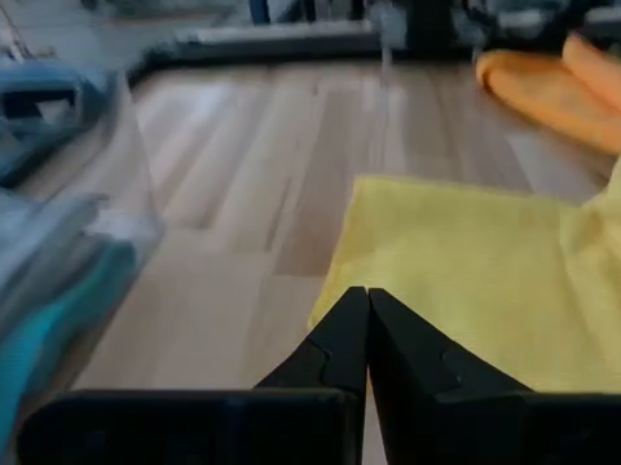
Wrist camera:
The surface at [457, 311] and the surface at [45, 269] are 20.9 centimeters apart.
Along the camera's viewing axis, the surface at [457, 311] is 20.8 centimeters out.
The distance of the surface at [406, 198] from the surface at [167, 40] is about 48.9 centimeters.
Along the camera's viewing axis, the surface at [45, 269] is 21.8 centimeters out.
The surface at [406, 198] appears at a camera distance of 28.4 centimeters.
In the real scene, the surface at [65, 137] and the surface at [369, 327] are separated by 44.7 centimeters, point to point.
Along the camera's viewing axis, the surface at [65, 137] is 43.1 centimeters out.
